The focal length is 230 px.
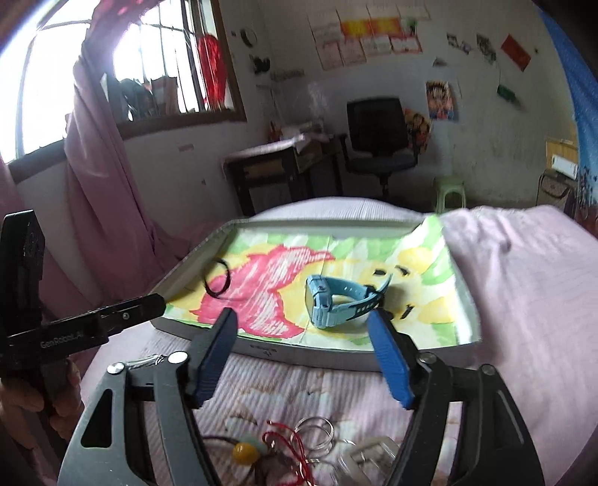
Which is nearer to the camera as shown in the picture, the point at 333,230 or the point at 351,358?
the point at 351,358

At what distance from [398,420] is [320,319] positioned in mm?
111

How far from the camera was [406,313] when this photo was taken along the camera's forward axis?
0.698ft

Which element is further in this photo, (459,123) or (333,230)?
(459,123)

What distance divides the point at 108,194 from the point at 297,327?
24.49 inches

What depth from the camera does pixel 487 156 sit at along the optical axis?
4.718 feet

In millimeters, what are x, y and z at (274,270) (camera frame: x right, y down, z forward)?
(-35, 25, 311)

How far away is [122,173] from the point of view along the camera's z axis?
0.487m

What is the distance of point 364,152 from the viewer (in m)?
1.655

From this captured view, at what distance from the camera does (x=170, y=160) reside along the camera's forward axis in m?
0.775

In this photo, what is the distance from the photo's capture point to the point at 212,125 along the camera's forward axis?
3.263 feet

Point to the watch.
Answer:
(336, 301)

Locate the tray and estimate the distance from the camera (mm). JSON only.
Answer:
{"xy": [318, 353], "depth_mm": 159}

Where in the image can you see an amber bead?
(245, 451)

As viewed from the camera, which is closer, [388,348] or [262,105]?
[388,348]

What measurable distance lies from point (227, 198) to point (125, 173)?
62.5cm

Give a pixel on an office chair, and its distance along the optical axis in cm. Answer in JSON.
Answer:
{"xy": [378, 138], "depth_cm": 154.4}

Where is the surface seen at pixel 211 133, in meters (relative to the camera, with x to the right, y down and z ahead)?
(-0.453, -0.604, 0.995)

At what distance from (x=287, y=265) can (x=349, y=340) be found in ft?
0.497

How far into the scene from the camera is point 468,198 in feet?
5.537

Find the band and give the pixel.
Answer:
(217, 280)

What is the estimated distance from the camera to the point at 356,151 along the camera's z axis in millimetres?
1674
